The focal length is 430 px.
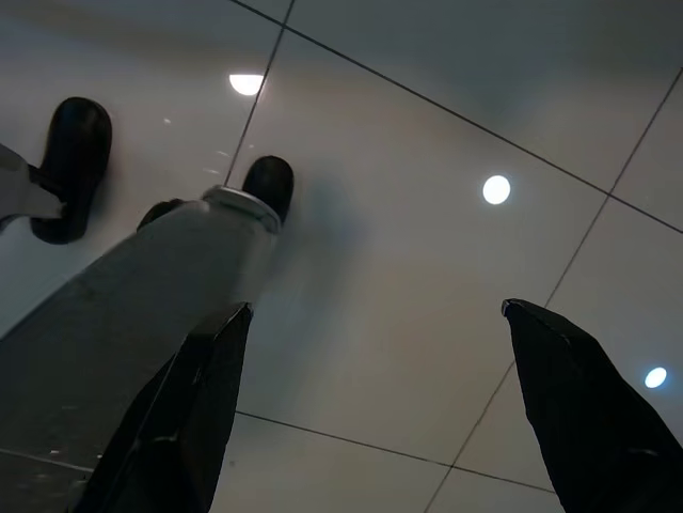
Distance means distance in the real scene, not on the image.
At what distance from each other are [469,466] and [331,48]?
0.722 meters

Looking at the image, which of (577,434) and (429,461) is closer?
(577,434)

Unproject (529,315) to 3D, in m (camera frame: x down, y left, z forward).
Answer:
(0.015, -0.044, 0.100)

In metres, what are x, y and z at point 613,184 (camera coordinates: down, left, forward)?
(-0.105, -0.427, 0.678)

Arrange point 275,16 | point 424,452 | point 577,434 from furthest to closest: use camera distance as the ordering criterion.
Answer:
point 424,452 > point 275,16 > point 577,434

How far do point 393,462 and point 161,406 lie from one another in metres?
0.773

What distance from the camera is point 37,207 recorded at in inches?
18.45

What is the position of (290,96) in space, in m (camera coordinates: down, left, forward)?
(-0.205, 0.068, 0.572)

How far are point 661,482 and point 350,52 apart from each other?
0.579 m

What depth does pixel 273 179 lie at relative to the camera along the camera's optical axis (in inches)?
21.25

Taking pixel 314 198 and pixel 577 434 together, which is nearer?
pixel 577 434

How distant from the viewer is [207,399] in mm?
77

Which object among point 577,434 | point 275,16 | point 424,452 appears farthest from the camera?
point 424,452

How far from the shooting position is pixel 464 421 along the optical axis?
2.466 ft

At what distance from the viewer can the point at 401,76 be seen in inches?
22.97

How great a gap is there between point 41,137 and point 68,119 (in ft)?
0.232

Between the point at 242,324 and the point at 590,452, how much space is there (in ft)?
0.249

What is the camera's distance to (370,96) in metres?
0.587

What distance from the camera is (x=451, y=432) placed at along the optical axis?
75.4cm

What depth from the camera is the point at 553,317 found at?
0.095 metres

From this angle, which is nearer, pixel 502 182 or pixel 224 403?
pixel 224 403

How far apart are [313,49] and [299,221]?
224 mm

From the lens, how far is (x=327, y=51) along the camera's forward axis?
1.834 feet
